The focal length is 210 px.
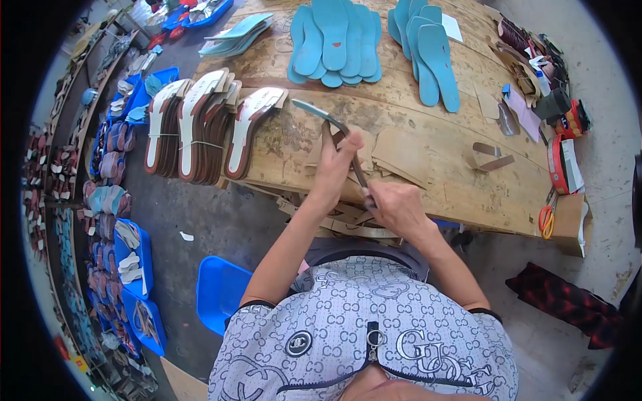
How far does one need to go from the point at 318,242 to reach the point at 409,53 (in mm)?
545

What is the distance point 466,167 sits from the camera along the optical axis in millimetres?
425

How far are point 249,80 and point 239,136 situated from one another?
0.19 meters

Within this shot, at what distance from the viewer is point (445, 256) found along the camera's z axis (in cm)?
30.2

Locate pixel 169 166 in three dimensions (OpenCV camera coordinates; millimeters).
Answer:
(-378, -76, 351)

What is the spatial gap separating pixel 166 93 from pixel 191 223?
1.18 metres

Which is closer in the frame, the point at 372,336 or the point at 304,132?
the point at 372,336

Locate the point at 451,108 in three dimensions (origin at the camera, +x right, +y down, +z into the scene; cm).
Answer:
(29.6, -23.5, 42.5)

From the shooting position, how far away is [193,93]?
0.980ft

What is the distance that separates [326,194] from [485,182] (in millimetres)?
422

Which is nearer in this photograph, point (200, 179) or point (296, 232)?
point (296, 232)

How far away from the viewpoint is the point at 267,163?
42.5 cm

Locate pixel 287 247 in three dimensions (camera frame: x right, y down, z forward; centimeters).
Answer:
(-7.3, 7.2, 30.1)

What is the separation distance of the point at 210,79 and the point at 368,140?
36.5cm

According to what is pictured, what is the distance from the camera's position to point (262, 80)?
0.44 meters

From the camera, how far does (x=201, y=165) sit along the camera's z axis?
0.34 metres

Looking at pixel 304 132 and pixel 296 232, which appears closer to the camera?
pixel 296 232

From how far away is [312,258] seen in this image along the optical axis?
465mm

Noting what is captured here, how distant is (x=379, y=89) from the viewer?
437mm

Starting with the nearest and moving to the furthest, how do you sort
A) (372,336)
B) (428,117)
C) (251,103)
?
1. (372,336)
2. (251,103)
3. (428,117)

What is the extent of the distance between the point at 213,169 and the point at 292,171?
186 mm

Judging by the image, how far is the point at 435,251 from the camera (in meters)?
0.30

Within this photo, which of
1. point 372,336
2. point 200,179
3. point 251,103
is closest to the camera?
point 372,336
